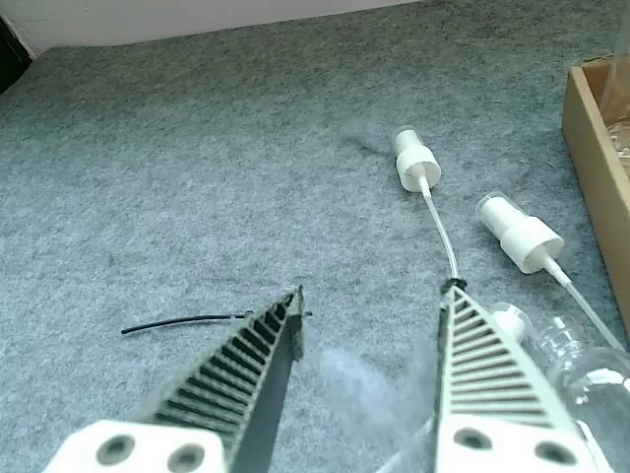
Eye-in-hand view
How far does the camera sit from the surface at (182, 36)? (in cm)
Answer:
around 46.0 centimetres
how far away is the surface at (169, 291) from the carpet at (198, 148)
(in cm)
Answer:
around 12.6 centimetres
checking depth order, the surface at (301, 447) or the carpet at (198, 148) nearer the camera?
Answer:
the surface at (301, 447)
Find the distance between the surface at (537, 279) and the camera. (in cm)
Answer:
around 21.2 centimetres
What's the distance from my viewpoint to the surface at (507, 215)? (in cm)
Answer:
around 21.6 centimetres
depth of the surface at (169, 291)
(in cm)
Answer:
around 26.2 centimetres
